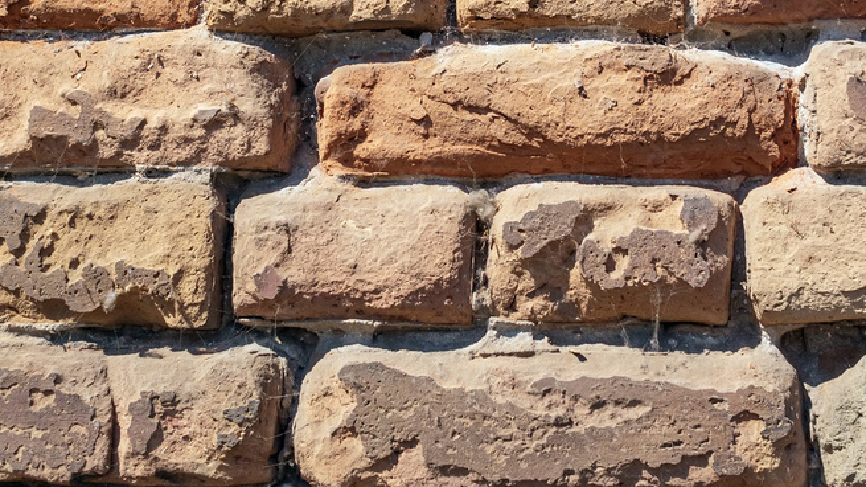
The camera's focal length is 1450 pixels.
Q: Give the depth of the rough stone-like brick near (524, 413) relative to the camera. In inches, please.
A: 28.5
